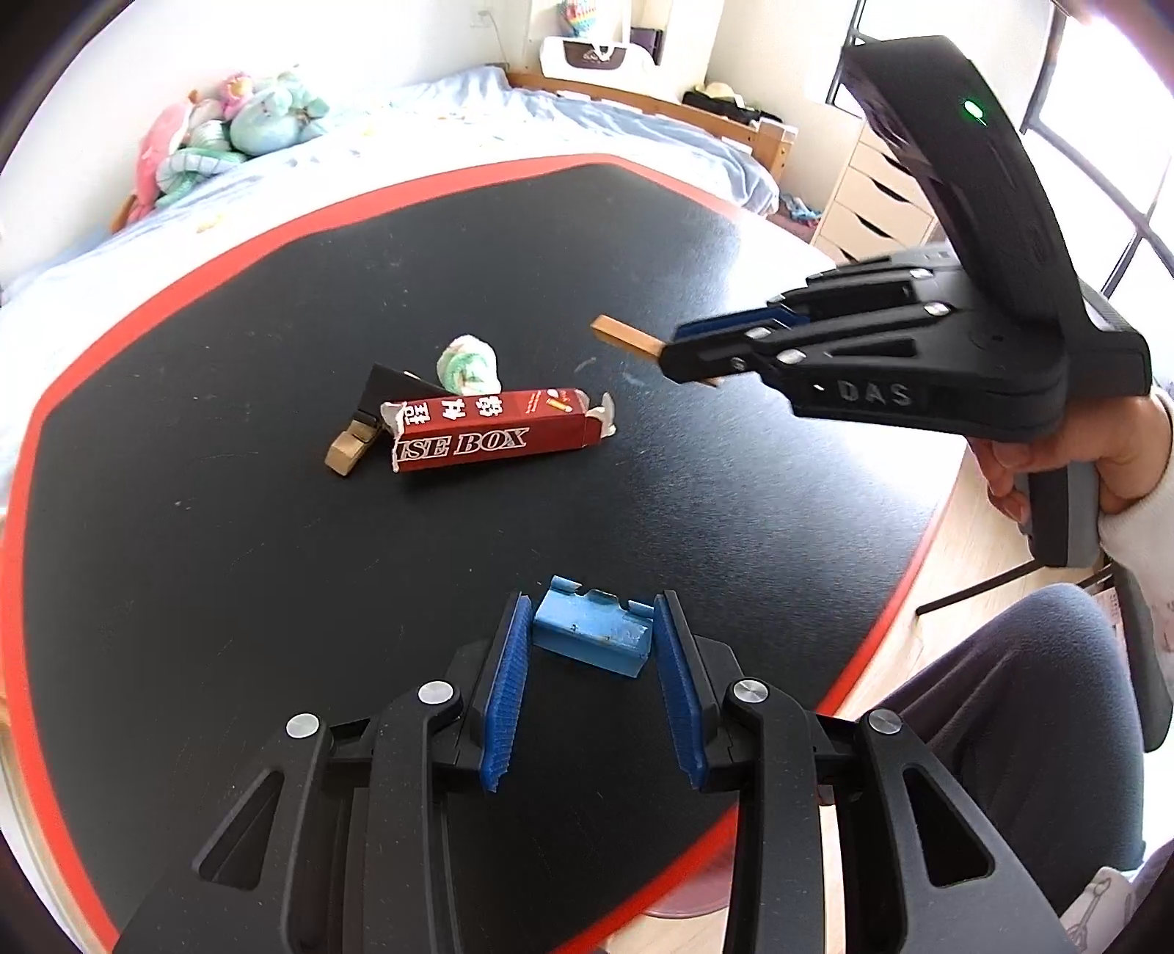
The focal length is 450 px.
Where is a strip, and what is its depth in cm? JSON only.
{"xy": [624, 333], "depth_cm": 18.4}
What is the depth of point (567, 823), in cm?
11.3
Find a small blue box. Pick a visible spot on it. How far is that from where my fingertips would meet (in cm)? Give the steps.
Where the fingertips would meet: at (591, 615), depth ~ 13.1 cm
Small blue box: at (593, 632), depth ~ 11.6 cm
Forward = object depth - fingertip depth = 11.6 - 13.1 = -1.5 cm
Right of the fingertips ~ 0.0 cm
Down from the fingertips ~ 0.1 cm
Total distance = sqrt(forward**2 + right**2 + down**2) = sqrt((-1.5)**2 + 0.0**2 + 0.1**2) = 1.5 cm
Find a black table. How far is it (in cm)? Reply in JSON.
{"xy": [221, 588], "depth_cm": 13.2}
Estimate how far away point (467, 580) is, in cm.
15.2
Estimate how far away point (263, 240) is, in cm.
27.4
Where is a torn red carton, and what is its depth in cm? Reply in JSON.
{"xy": [485, 433], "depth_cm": 16.6}
